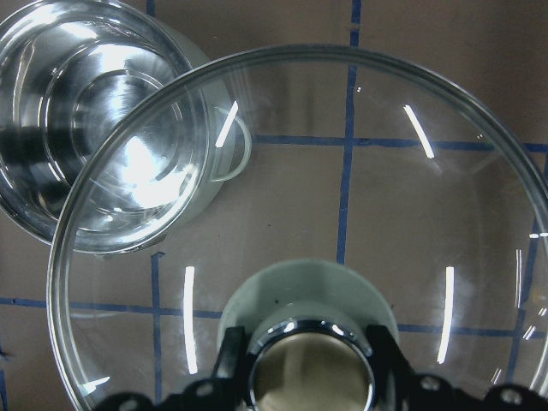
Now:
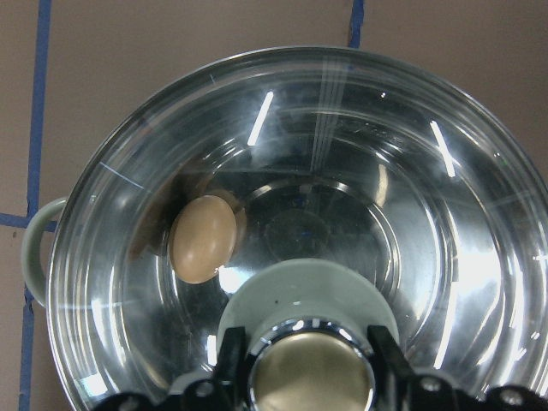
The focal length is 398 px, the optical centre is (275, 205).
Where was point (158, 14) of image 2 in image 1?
out of view
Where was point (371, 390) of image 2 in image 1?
moved
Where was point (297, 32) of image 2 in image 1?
out of view
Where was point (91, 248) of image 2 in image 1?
out of view
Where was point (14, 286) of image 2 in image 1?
out of view
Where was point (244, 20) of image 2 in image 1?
out of view
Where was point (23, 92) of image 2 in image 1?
out of view
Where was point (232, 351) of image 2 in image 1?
on the gripper
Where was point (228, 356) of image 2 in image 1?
on the gripper
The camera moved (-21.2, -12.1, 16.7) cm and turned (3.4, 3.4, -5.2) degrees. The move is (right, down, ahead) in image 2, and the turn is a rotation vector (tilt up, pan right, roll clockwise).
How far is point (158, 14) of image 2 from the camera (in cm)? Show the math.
In image 1: out of view, so can't triangulate
Depth by eye ≈ 31.0 cm
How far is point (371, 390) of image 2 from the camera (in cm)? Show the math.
In image 1: it moved, so can't triangulate
Depth by eye ≈ 13.1 cm
